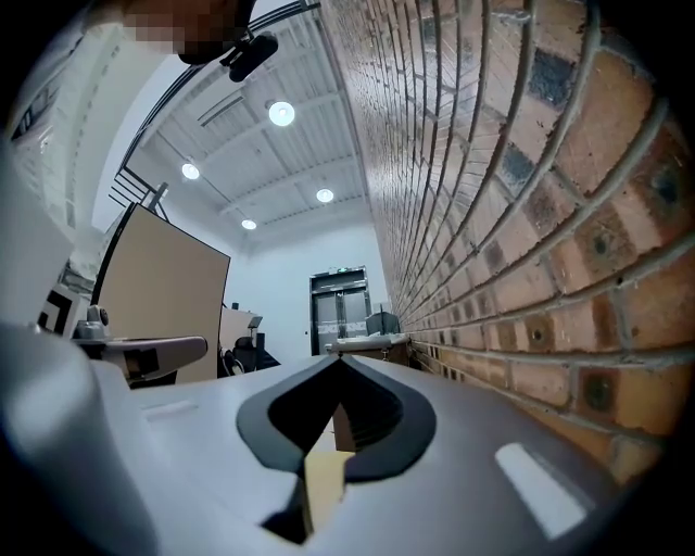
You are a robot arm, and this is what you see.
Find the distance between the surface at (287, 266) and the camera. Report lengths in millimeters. Roughly 5576 millimeters
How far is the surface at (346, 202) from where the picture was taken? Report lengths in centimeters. Roughly 599.8 centimeters
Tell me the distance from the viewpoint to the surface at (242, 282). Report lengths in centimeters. Roughly 567.1 centimeters
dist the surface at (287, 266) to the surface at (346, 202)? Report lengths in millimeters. Roughly 3293 millimeters
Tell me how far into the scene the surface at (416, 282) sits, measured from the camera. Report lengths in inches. Roughly 31.4 inches
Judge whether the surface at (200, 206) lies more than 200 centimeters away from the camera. Yes
